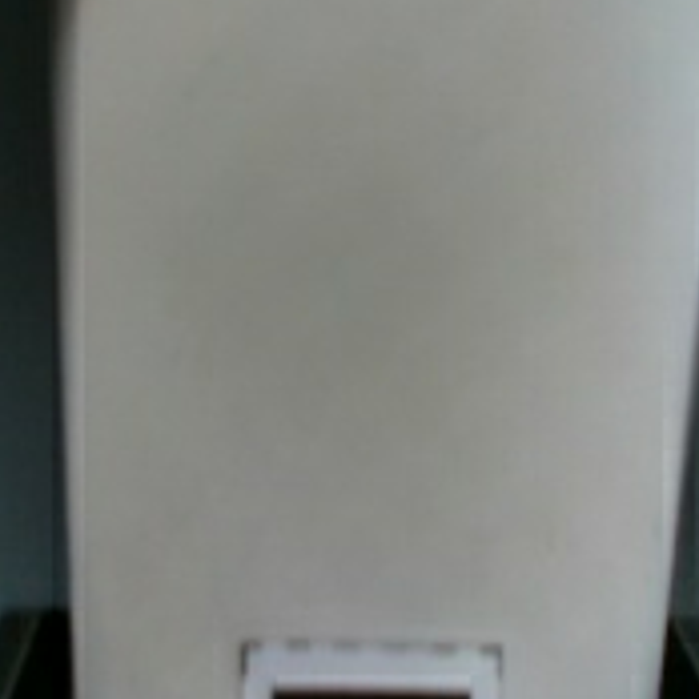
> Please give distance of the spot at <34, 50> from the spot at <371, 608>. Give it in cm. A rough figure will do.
6 centimeters
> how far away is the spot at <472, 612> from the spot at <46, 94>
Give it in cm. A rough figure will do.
6 centimeters
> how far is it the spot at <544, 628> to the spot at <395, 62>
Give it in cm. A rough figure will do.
4 centimeters
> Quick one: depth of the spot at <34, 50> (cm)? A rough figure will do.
8 centimeters
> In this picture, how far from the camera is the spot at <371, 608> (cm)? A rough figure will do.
6 centimeters
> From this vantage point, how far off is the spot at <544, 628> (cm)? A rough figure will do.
7 centimeters
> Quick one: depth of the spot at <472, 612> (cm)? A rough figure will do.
6 centimeters
